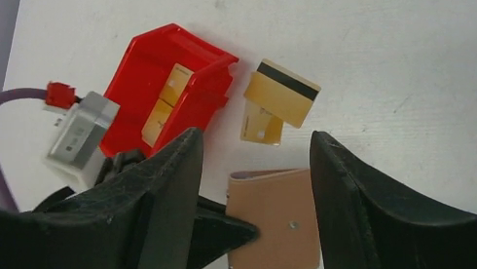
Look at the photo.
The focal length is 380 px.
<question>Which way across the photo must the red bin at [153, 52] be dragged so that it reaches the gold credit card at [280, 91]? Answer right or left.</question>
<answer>right</answer>
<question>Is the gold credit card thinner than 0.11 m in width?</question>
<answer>yes</answer>
